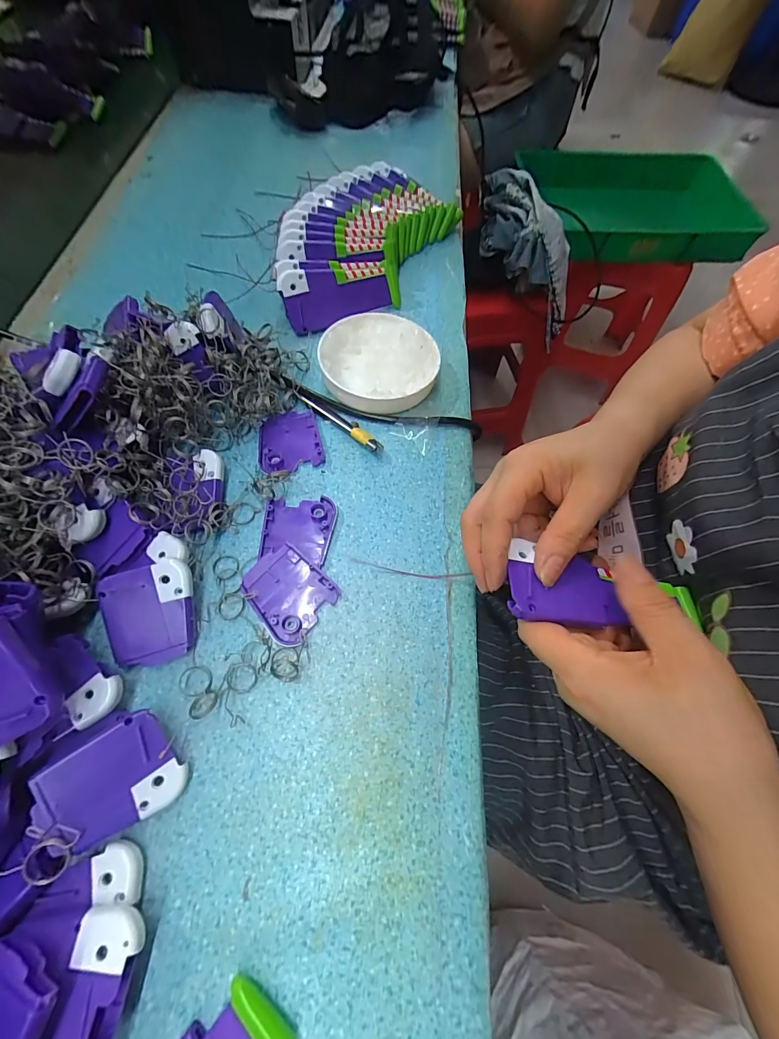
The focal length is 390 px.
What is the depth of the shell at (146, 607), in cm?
25.0
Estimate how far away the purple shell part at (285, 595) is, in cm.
27.4
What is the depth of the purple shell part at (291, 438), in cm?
32.9
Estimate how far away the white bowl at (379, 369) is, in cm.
35.6
